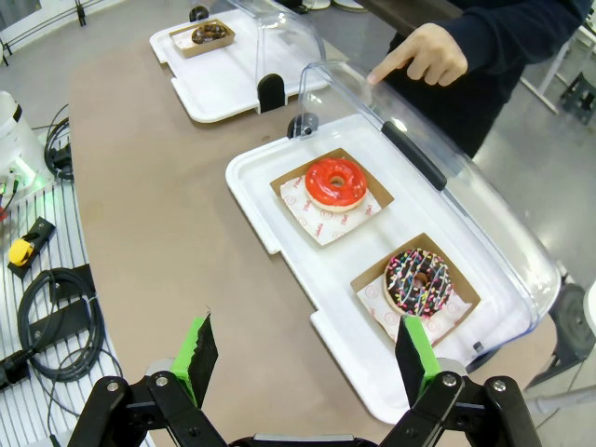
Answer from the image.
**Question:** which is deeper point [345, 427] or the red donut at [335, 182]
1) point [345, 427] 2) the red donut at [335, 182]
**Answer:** 2

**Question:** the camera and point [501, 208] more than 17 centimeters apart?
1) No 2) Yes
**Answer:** 2

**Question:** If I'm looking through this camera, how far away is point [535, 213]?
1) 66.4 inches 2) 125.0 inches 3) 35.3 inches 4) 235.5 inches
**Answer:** 1

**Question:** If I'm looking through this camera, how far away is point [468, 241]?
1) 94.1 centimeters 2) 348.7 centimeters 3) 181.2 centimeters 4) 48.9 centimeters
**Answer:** 4

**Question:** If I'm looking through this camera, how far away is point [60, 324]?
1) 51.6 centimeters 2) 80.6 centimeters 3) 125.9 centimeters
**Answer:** 1

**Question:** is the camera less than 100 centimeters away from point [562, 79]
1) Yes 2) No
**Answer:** 2

